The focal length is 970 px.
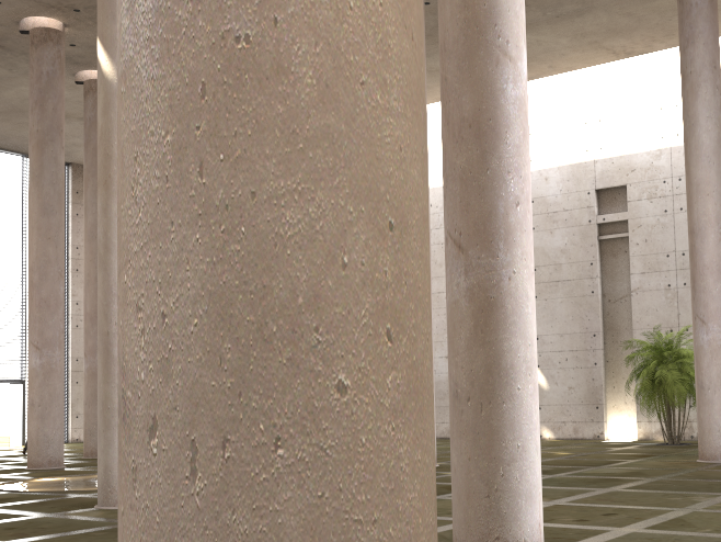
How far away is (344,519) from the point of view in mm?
2123

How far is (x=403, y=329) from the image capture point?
2296mm

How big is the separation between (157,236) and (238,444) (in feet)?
1.69

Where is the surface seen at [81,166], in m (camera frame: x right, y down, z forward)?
(-10.58, -3.96, 37.91)

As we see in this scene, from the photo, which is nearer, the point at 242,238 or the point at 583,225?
the point at 242,238

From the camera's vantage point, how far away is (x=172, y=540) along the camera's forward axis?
7.03 ft

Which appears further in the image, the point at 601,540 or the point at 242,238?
the point at 601,540

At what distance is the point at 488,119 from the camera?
8.49m

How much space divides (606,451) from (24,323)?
22.0m

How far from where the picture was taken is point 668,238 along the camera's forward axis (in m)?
27.0

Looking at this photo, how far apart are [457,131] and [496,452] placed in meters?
2.82

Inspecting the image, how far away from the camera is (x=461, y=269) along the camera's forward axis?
333 inches

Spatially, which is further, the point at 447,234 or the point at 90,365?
the point at 90,365

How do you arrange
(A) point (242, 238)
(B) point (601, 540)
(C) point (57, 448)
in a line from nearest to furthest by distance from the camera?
(A) point (242, 238) < (B) point (601, 540) < (C) point (57, 448)

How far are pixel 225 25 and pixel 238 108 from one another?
7.6 inches

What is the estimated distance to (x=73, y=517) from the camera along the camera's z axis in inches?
504

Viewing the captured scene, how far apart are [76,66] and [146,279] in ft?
86.2

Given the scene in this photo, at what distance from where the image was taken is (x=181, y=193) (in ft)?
7.29

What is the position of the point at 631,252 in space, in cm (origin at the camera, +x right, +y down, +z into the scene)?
(781, -53, 2765)

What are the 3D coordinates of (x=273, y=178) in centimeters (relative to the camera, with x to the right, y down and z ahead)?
(-19, -20, 218)

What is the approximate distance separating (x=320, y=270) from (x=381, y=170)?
0.97ft

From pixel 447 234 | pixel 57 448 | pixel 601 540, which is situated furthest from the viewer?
pixel 57 448

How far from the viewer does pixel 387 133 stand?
232 cm
